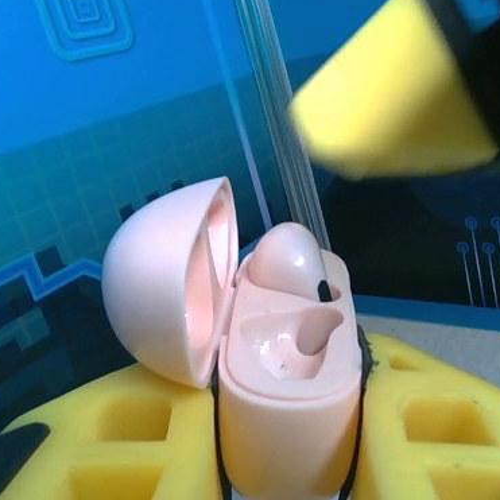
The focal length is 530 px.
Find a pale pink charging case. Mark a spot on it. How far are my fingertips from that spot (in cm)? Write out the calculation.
Where the fingertips would meet: pixel (288, 369), depth: about 9.3 cm
Pale pink charging case: pixel (274, 320), depth: about 8.2 cm
Forward = object depth - fingertip depth = 8.2 - 9.3 = -1.1 cm
Right of the fingertips: about -0.2 cm
Down from the fingertips: about -1.2 cm
Straight-line distance = sqrt(forward^2 + right^2 + down^2) = sqrt((-1.1)^2 + (-0.2)^2 + (-1.2)^2) = 1.6 cm
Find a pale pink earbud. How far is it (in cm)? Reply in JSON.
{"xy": [286, 264], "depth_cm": 9.2}
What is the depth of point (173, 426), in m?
0.07
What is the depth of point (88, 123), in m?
0.61
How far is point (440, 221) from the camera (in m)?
0.77
